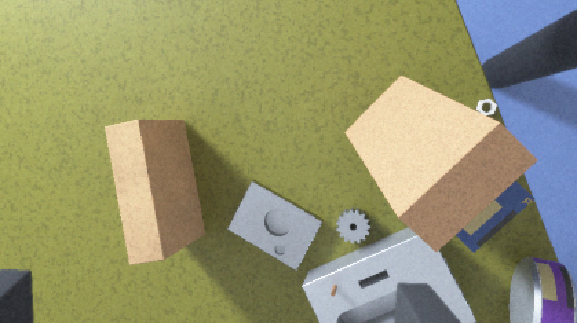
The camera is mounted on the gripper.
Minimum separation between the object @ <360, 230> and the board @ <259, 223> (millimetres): 16
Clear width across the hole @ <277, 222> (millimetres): 32
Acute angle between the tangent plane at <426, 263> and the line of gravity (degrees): 90
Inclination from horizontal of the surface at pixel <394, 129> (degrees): 72
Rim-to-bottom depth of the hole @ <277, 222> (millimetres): 11
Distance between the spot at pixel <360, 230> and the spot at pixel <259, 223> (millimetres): 114
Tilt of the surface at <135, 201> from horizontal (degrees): 0
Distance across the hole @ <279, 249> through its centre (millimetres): 12
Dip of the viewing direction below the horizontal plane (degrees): 78
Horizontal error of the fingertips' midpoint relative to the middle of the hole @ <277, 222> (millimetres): 100
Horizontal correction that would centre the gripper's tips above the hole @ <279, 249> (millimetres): 122
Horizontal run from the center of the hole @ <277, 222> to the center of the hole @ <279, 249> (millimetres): 31
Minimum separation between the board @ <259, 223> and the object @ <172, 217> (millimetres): 33
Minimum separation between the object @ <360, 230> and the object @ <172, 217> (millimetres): 160
